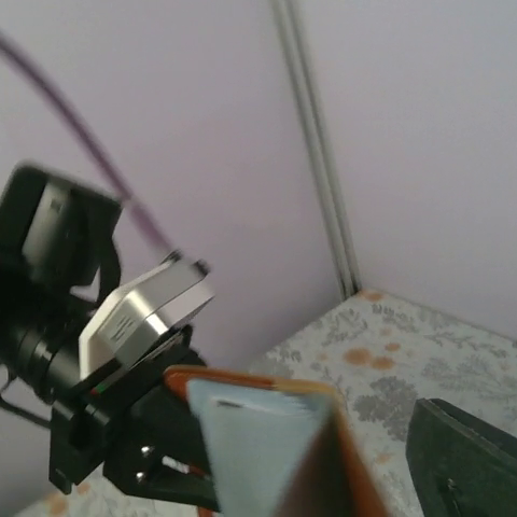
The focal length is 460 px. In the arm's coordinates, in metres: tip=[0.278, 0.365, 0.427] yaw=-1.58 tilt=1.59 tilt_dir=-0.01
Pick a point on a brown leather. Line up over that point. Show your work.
Brown leather: at (181, 374)
Where the gripper would land: below the picture
Offset right in the picture: about -0.033 m
Offset up in the picture: about 0.117 m
Picture right, in the arm's axes = (cos(yaw), sin(yaw)) = (cos(-1.58), sin(-1.58)) = (-0.009, -1.000)
Picture up, in the arm's axes = (-sin(yaw), cos(yaw)) = (1.000, -0.009)
Move = offset right * picture right + offset up * picture up = -0.033 * (-0.009, -1.000) + 0.117 * (1.000, -0.009) = (0.117, 0.032) m
Target = tip + move = (0.278, 0.365) + (0.117, 0.032) = (0.395, 0.397) m
Distance to move = sqrt(0.117^2 + 0.032^2) = 0.121 m
Already lined up (within 0.02 m)? 0.121 >= 0.02, so no
